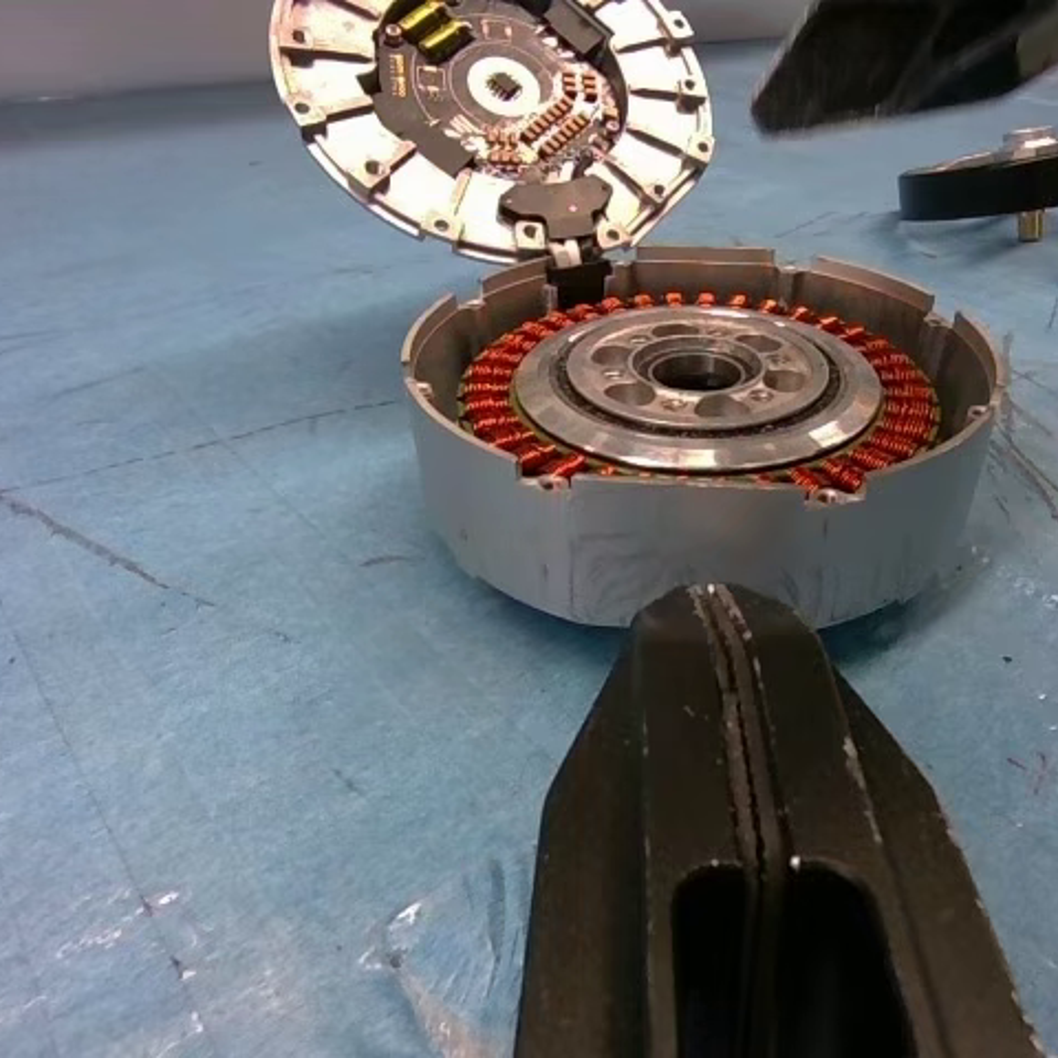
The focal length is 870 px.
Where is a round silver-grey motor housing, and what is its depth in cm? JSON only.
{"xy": [585, 549], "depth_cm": 11.5}
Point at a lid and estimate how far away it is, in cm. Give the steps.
Position in the image: (512, 131)
Opposite edges: (303, 133), (710, 133)
Span in the image = 710 − 303 = 407 px
Physical span ≈ 8.8 cm
Distance = focal length × physical span ÷ span in the image = 870 × 8.8 ÷ 407 = 18.8 cm
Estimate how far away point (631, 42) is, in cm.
20.2
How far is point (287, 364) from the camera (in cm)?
21.1
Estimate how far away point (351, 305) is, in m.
0.244
